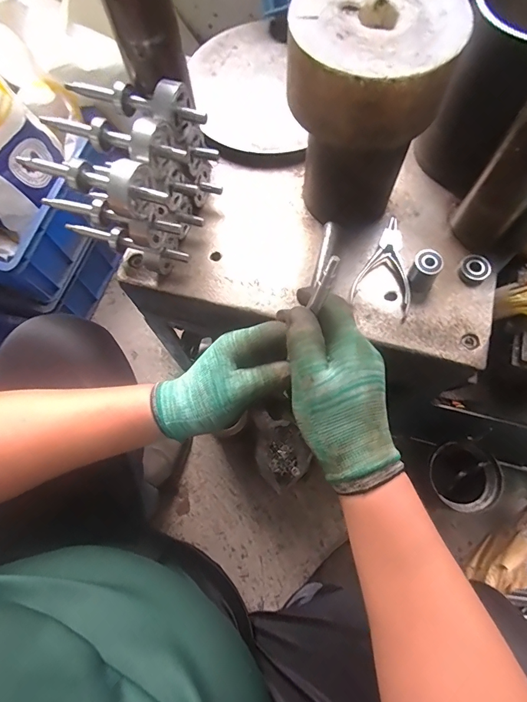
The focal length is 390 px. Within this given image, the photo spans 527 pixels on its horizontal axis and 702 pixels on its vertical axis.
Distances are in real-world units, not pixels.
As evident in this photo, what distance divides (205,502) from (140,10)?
2.561 ft

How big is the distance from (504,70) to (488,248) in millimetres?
187

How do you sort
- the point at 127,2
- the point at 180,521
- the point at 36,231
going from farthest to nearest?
the point at 180,521
the point at 36,231
the point at 127,2

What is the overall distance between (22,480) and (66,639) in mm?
154

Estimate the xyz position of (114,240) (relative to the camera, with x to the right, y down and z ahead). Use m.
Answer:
(-0.182, -0.135, 0.479)

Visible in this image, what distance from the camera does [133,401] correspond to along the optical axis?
0.369 m

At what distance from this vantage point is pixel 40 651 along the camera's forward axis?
23.7cm

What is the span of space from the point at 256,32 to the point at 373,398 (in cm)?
61.8

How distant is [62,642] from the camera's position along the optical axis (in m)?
0.250

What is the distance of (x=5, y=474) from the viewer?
0.344 meters

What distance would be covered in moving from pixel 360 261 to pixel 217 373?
256mm

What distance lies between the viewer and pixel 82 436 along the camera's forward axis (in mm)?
359

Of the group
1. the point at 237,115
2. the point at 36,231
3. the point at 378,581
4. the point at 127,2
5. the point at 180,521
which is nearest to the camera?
the point at 378,581

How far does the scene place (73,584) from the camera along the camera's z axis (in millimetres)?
311

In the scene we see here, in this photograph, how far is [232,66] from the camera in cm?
58.5

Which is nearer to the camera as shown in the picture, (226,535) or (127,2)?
(127,2)

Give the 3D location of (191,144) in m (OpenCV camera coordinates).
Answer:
(-0.082, -0.235, 0.445)

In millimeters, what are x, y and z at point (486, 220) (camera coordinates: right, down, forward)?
(261, -153, 459)

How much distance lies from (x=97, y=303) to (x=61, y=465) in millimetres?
678

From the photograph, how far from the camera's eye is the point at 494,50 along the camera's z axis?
39.5 centimetres

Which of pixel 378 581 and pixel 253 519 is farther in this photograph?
pixel 253 519

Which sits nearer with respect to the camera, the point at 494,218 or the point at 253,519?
the point at 494,218

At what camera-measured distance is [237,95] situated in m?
0.566
